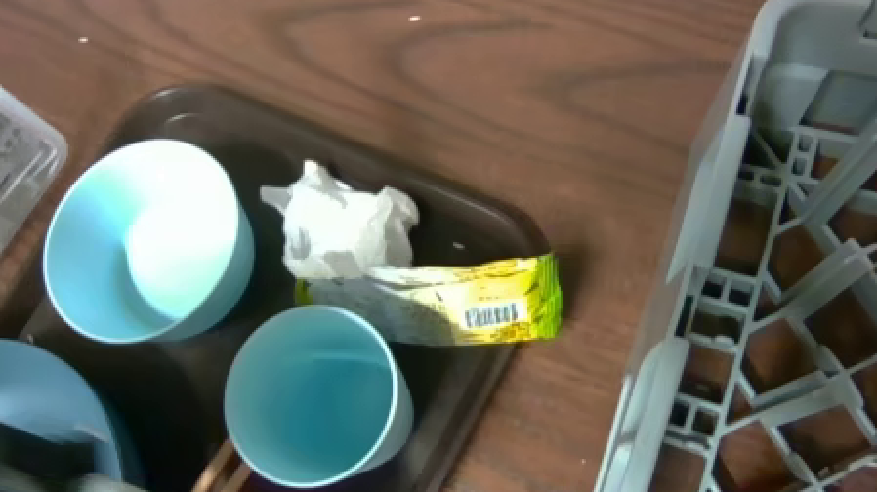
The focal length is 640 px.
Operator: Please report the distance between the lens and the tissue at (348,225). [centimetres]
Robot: 34.9 centimetres
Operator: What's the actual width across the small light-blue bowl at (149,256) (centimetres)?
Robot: 12.2 centimetres
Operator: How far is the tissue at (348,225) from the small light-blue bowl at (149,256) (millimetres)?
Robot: 142 millimetres
